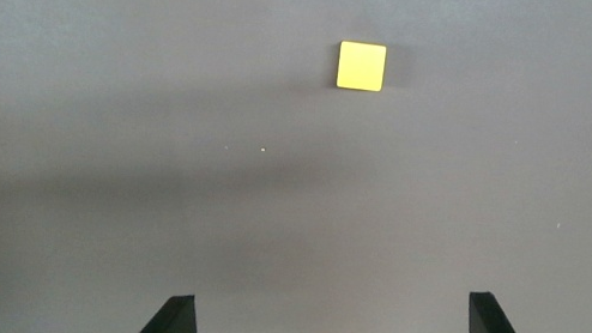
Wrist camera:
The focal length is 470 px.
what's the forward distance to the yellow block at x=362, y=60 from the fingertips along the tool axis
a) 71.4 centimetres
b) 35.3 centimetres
b
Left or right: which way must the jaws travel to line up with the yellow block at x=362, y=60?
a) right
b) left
a
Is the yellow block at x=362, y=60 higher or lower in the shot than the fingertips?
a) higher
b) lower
a
